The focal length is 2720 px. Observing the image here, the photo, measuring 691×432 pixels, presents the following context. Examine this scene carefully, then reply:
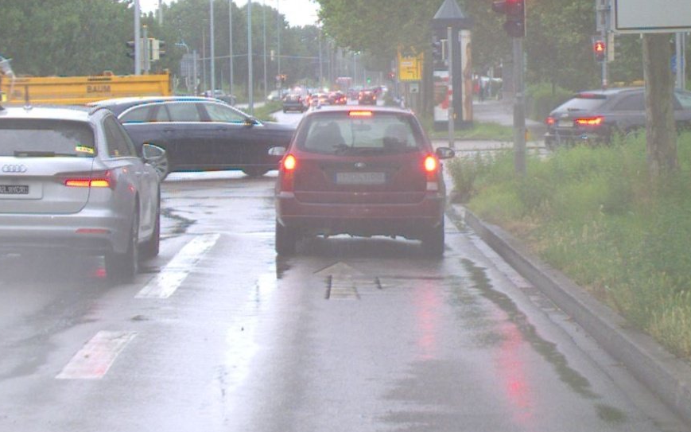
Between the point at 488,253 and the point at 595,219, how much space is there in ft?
3.80

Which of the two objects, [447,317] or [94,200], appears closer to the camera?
[94,200]

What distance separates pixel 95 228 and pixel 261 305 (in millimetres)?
5145

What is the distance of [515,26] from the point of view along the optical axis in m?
26.9

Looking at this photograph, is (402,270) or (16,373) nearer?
(16,373)

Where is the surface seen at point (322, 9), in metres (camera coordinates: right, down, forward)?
(-0.22, -2.03, 26.91)

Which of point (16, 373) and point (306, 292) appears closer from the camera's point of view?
point (16, 373)

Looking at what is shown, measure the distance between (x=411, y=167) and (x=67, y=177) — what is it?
4.74 m

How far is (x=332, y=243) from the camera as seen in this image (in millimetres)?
27104

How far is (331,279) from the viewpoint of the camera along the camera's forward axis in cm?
2699

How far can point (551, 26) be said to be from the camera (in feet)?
88.3

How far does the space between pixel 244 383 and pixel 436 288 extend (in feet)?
6.92

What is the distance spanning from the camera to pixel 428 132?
87.7ft

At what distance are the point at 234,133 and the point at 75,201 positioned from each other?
15.4ft

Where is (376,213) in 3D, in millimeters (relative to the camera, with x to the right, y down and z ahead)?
(300, -26, 26176)

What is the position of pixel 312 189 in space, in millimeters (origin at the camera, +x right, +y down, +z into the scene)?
(-315, -249, 26404)

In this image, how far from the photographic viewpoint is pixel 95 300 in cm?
2250

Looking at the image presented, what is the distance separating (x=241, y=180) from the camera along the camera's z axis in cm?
2707

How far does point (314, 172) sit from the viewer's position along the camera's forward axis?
86.4 ft

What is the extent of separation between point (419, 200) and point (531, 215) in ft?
13.3

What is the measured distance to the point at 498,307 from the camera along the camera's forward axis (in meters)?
26.9
